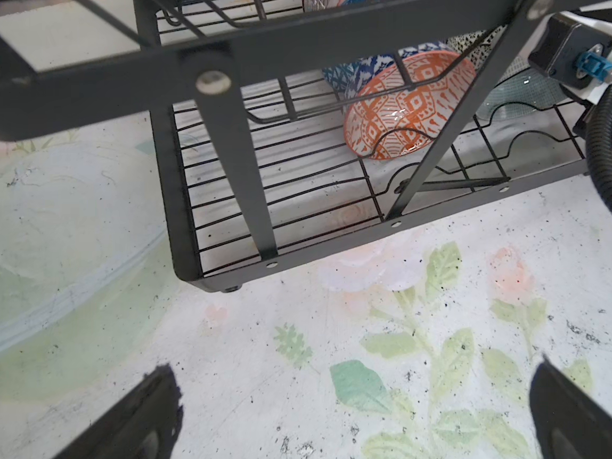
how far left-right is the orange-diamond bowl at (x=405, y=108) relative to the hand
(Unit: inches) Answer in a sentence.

The lateral shift required before the jaws line up with the orange-diamond bowl at (x=405, y=108) is 2.0 in to the right.

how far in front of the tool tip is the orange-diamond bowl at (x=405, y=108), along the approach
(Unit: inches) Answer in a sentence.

Depth-wise, along the approach, the orange-diamond bowl at (x=405, y=108) lies in front of the fingers by 11.1 in.

